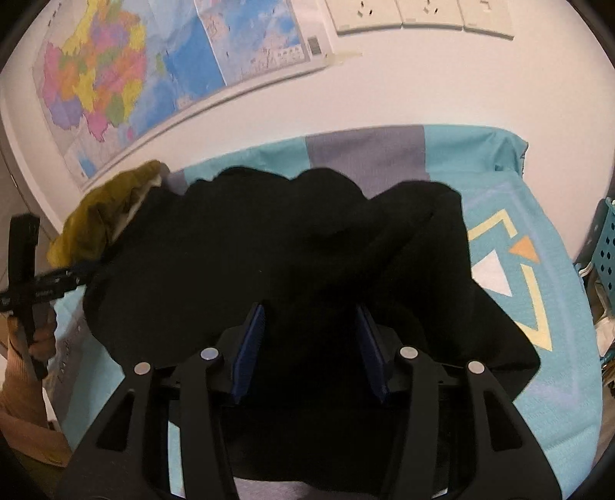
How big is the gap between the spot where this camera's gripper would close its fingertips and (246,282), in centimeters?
4.8

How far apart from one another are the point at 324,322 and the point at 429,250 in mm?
69

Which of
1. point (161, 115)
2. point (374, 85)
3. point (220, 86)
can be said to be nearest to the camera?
point (374, 85)

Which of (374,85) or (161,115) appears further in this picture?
(161,115)

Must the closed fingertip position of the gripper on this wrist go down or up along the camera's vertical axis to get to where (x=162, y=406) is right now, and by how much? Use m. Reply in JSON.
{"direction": "down", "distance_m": 0.018}

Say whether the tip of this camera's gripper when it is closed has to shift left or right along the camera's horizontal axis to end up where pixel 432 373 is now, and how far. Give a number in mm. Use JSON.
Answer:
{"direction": "right", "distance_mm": 40}

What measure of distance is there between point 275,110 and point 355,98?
12.5cm

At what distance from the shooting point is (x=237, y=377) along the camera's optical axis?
0.227 ft

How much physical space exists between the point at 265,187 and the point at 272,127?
0.182m

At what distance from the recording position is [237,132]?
1.188 feet

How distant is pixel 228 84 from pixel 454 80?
1.122ft

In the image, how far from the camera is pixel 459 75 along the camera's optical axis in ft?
0.683

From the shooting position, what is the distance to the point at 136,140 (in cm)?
40.3

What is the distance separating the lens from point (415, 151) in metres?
0.294

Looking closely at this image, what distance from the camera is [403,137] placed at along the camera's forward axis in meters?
0.293

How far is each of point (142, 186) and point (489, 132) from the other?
0.606m

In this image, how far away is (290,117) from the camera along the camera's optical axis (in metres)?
0.328

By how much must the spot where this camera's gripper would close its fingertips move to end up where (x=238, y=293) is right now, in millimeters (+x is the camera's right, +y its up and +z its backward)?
(-45, 8, -17)

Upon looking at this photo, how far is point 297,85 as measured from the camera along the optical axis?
0.287 m

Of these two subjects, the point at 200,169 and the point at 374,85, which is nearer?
the point at 374,85

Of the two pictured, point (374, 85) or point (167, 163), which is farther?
point (167, 163)

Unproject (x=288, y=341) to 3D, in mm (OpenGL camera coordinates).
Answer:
(-10, -47, -114)

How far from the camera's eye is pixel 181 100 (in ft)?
1.060

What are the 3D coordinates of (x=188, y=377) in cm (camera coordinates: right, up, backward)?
(-3.8, -4.1, -6.0)

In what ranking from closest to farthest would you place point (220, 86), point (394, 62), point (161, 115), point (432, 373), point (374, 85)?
1. point (432, 373)
2. point (394, 62)
3. point (374, 85)
4. point (220, 86)
5. point (161, 115)

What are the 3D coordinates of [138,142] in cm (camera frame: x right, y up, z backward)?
(-39.6, 24.9, -40.7)
